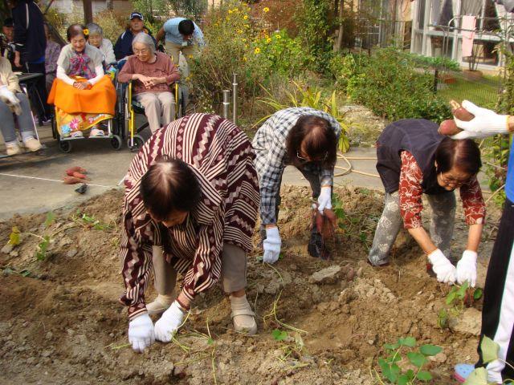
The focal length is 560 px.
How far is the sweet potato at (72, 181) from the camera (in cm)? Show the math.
Endpoints: (63, 180), (84, 180)
True span ≈ 18.7 cm
Apparent span = 84 - 63 = 21 px
Depth = focal length × true span / apparent span = 560 × 18.7 / 21 = 498.7 cm
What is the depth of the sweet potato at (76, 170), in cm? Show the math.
Endpoints: (65, 172), (86, 170)
True span ≈ 19.4 cm
Apparent span = √((86 - 65)² + (172 - 170)²) = 21 px
Depth = focal length × true span / apparent span = 560 × 19.4 / 21 = 517.3 cm
